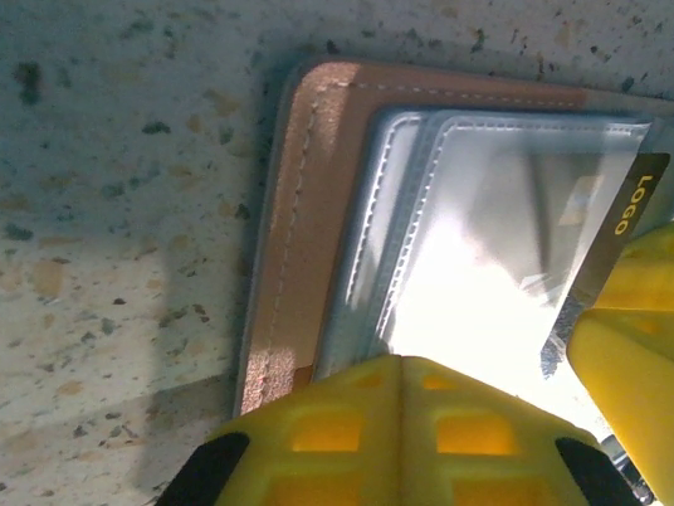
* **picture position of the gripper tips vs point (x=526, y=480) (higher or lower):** higher
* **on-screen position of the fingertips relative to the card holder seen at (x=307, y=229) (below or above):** below
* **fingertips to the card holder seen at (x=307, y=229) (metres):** 0.041
